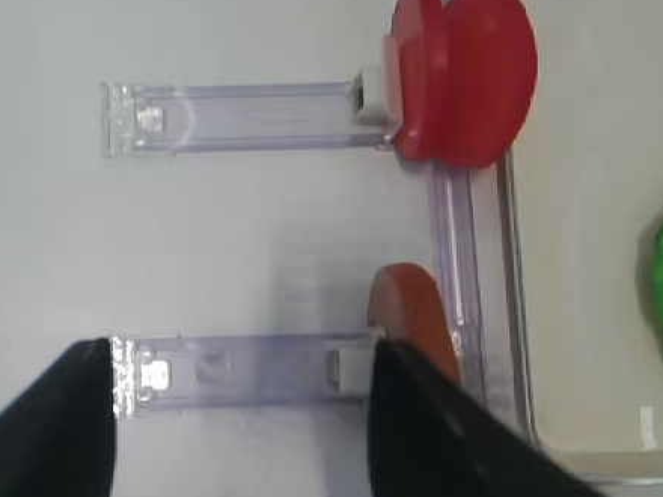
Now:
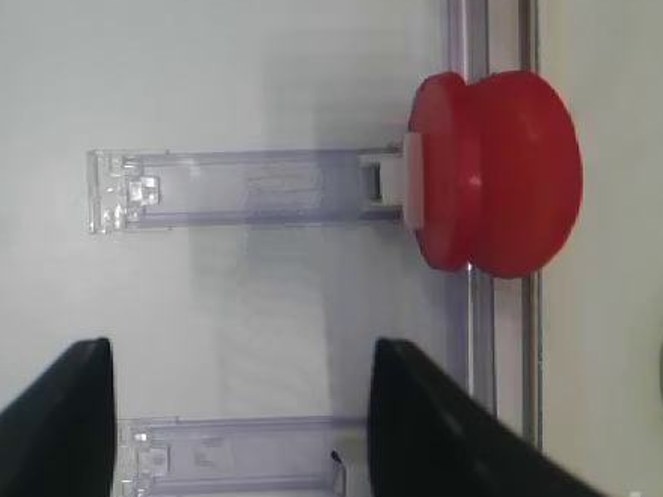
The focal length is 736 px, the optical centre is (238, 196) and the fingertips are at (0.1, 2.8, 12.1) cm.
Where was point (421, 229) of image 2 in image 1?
[399, 130]
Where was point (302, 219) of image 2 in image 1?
[294, 145]
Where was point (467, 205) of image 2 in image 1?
[436, 90]
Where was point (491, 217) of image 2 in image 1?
[459, 106]
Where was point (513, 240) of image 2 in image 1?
[478, 124]
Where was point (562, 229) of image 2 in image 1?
[522, 106]
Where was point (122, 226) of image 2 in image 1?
[131, 151]
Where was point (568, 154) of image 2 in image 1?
[523, 40]
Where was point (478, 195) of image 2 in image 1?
[445, 75]
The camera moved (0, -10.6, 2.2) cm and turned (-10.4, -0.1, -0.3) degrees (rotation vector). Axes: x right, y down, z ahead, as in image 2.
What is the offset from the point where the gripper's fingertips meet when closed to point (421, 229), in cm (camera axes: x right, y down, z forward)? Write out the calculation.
Same point in image 1: (399, 130)
Lens distortion: small
With the camera's turn undone = (399, 130) rotated by (10.4, 0.1, 0.3) degrees = (406, -8)
Parallax in y = -8 - 229 = -237 px
Pixels from centre = -8 - 196 = -204 px
Depth = (focal length × move down - pixels from centre × move ahead) / parallax = (736 × (-10.6) - (-204) × 2.2) / (-237) = (-7801.6 - (-448.8)) / (-237) = -7352.8 / (-237) = 31.0 cm
Right of the camera = (x - centre x) × depth / focal length = (421 - 238) × 31.0 / 736 = 7.7 cm
Down from the camera = (y - centre y) × depth / focal length = (229 - 196) × 31.0 / 736 = 1.4 cm
From the fingertips = (right, down, depth) - fingertips = (7.7, 1.4, 31.0) - (0.1, 2.8, 12.1) = (7.6, -1.4, 18.9) cm
Between the fingers? no
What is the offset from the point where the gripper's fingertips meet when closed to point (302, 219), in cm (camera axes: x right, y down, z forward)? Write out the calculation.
Same point in image 1: (294, 145)
Lens distortion: small
With the camera's turn undone = (294, 145) rotated by (10.4, 0.1, 0.3) degrees = (298, 8)
Parallax in y = 8 - 219 = -211 px
Pixels from centre = 8 - 196 = -188 px
Depth = (focal length × move down - pixels from centre × move ahead) / parallax = (736 × (-10.6) - (-188) × 2.2) / (-211) = (-7801.6 - (-413.6)) / (-211) = -7388 / (-211) = 35.0 cm
Right of the camera = (x - centre x) × depth / focal length = (302 - 238) × 35.0 / 736 = 3.0 cm
Down from the camera = (y - centre y) × depth / focal length = (219 - 196) × 35.0 / 736 = 1.1 cm
From the fingertips = (right, down, depth) - fingertips = (3.0, 1.1, 35.0) - (0.1, 2.8, 12.1) = (2.9, -1.7, 22.9) cm
Between the fingers? no
